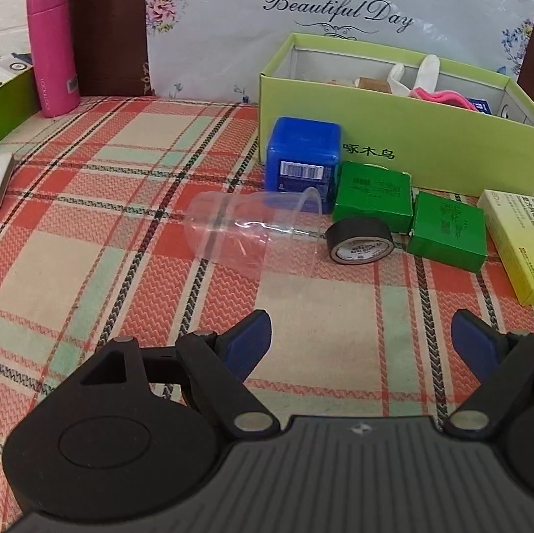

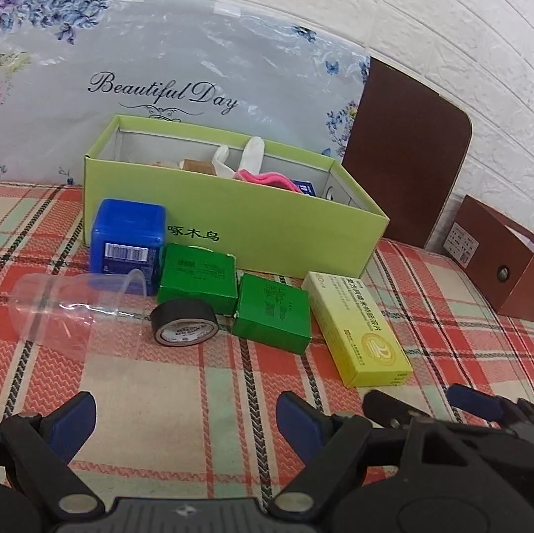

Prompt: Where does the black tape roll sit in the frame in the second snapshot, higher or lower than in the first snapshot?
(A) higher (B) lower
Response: (B) lower

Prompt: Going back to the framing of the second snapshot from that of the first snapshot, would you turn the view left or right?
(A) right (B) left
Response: (A) right

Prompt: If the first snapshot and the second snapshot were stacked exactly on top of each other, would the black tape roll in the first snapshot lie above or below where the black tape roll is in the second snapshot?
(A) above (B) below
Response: (A) above

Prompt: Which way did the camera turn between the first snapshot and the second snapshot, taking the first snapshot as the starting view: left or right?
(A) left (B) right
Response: (B) right

